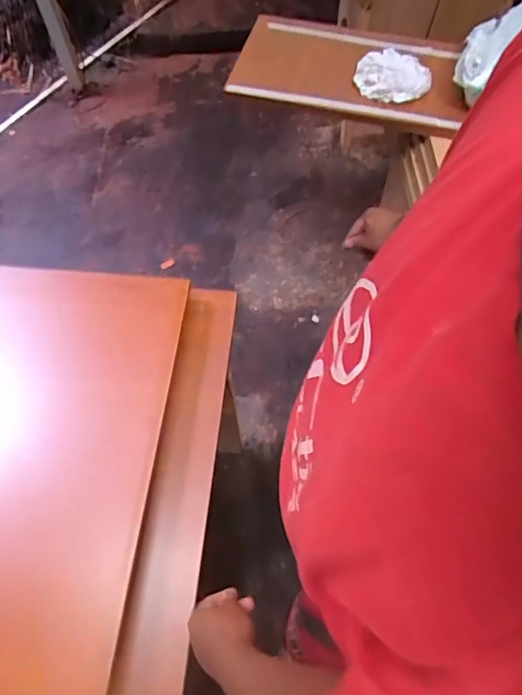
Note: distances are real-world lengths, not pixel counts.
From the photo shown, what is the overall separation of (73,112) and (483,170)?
2.317 meters

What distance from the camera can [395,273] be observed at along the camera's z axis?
1.068 ft

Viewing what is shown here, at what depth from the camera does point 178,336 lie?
1036 millimetres

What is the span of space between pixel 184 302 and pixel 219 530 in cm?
66.7

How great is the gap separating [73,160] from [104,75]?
56.4 cm

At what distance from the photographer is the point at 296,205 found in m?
1.915

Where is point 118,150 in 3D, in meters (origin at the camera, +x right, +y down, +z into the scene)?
(-0.571, -0.788, 2.104)

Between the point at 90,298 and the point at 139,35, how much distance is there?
196.9 cm

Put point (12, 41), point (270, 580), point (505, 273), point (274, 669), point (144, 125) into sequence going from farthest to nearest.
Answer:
1. point (12, 41)
2. point (144, 125)
3. point (270, 580)
4. point (274, 669)
5. point (505, 273)

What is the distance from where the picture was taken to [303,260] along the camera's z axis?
1786 millimetres

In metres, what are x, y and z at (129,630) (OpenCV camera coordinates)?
(-0.202, 0.435, 0.808)

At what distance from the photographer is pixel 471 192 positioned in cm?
28.2

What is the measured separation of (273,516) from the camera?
1.408 m

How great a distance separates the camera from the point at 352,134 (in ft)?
6.328

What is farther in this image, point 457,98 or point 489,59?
point 457,98

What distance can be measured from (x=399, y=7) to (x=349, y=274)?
2.460 ft

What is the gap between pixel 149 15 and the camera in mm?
2462

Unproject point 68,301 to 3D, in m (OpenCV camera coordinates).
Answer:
(-0.371, -0.089, 1.013)

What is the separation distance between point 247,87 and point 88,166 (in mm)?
1113

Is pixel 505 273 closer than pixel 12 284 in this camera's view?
Yes

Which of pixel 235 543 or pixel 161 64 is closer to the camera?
pixel 235 543

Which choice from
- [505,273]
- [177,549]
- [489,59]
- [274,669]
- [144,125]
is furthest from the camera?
[144,125]

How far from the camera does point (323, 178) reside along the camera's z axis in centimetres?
198.3
